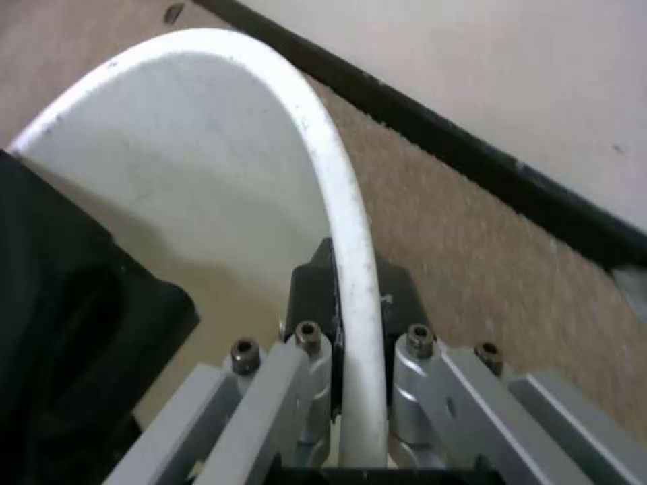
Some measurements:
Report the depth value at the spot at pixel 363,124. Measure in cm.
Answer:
50.4cm
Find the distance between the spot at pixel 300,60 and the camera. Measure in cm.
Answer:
56.3cm
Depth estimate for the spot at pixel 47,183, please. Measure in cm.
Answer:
19.1cm
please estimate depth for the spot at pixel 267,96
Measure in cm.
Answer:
14.3cm
